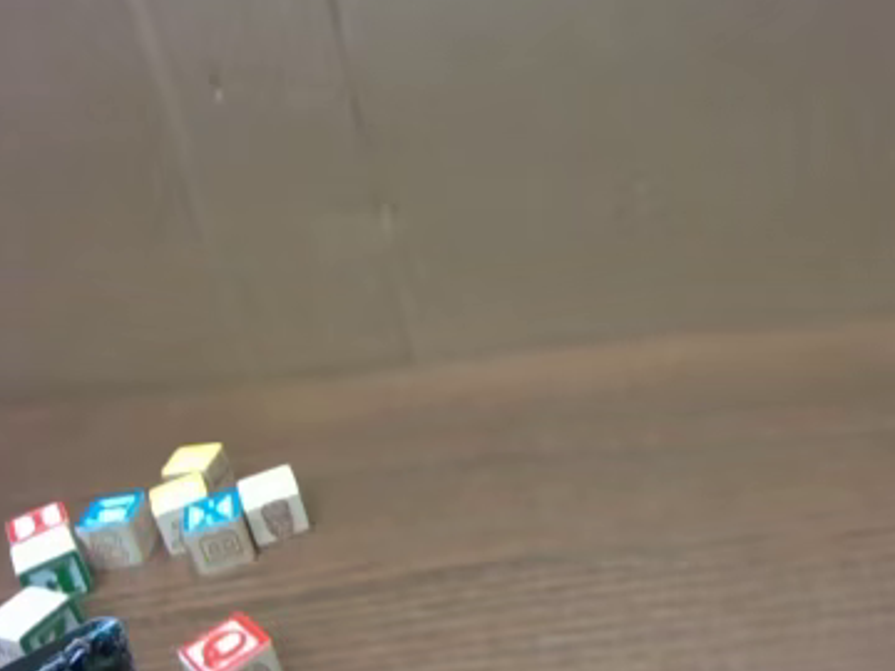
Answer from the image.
> How far past the fingertips, in the pointing direction, is the red-lettered block at pixel (232, 657), in centimeters?
18.1 cm
> left or right for the red-lettered block at pixel (232, 657)
left
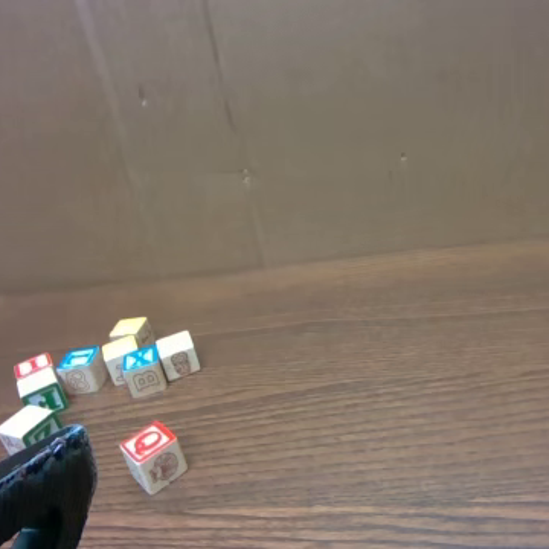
> How far past the fingertips, in the pointing direction, is the red-lettered block at pixel (153, 449), in centimeters?
18.0 cm
> left or right for the pale shell block at pixel (176, 348)
left
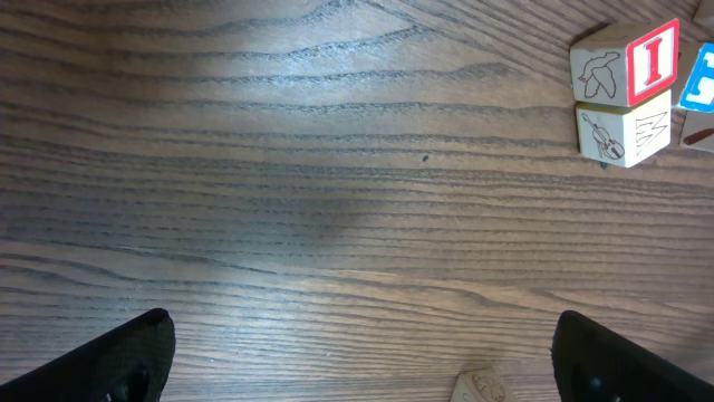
> How far past the fingertips, in the pointing direction, is the blue-sided lion block at pixel (693, 88), in centimeters?
11.4 cm
> left or right for the blue-sided lion block at pixel (693, 88)
right
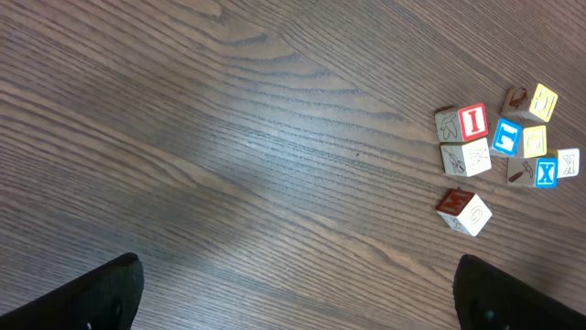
> How far past the fingertips, in the pointing direction, is the red-lettered block at pixel (462, 210), in centimeters?
15.9 cm
> left or right for the red-lettered block at pixel (462, 210)
right
